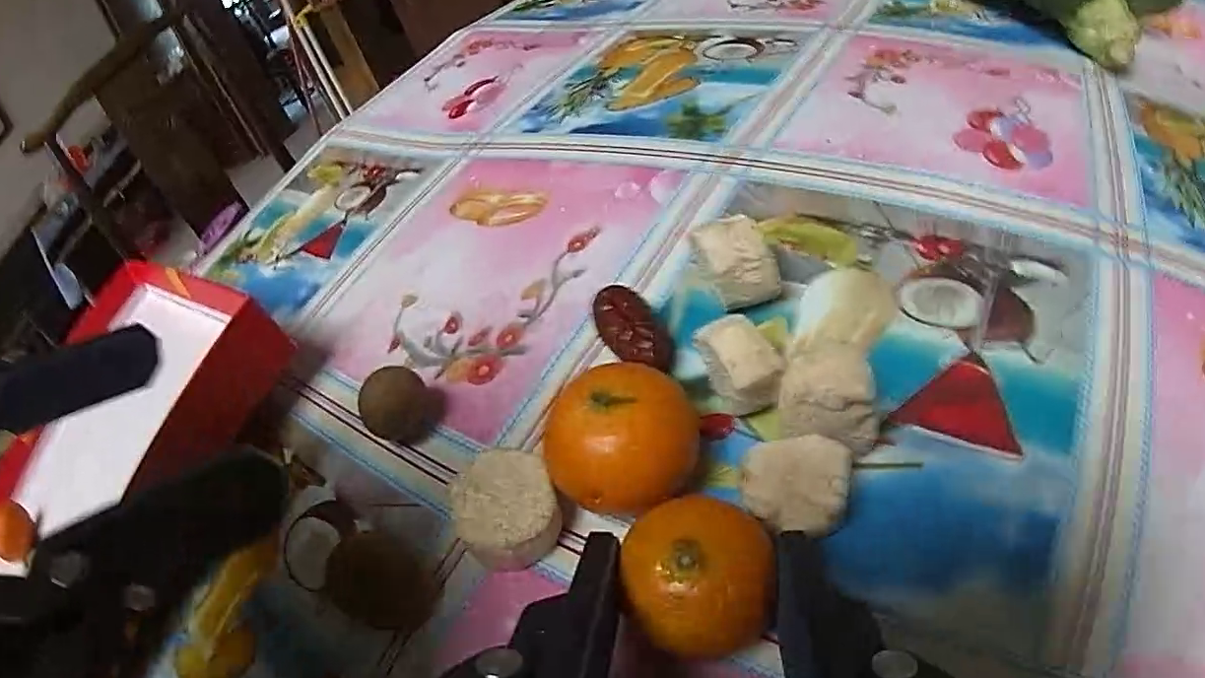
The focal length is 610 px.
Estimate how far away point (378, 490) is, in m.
0.166
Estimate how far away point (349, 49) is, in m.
1.595
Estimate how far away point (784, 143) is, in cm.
22.3
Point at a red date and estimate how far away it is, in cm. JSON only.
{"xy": [630, 330], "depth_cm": 16.3}
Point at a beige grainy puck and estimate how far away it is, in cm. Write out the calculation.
Location: (503, 499)
Edge pixels: (498, 449), (515, 569)
Apparent size = sqrt((515 - 498)^2 + (569 - 449)^2) = 121 px
Physical size: about 2.9 cm
Depth = focal length * physical size / apparent size = 610 * 2.9 / 121 = 14.6 cm
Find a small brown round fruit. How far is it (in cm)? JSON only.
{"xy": [394, 401], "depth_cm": 16.3}
